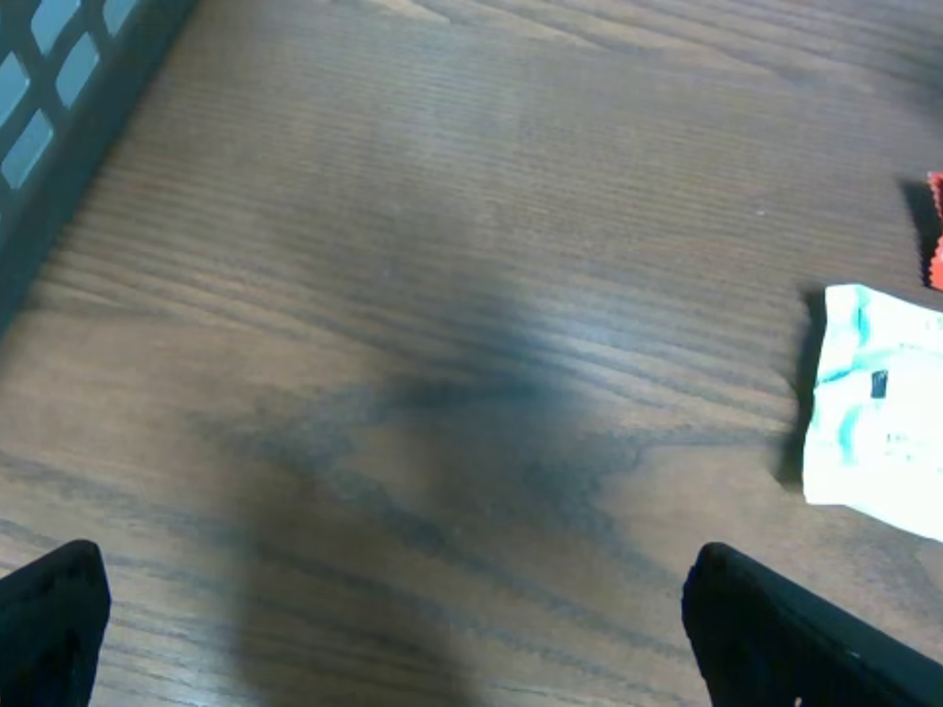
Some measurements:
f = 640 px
Looking through the camera, the pale green packet is about 207mm away.
Relative to my fingers, the pale green packet is on my right.
